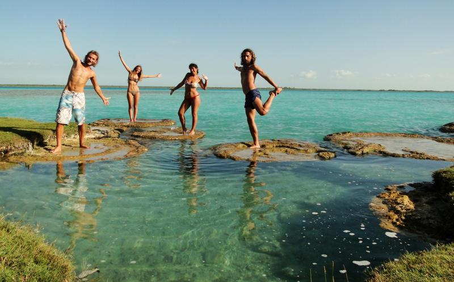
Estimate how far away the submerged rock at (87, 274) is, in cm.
309.2
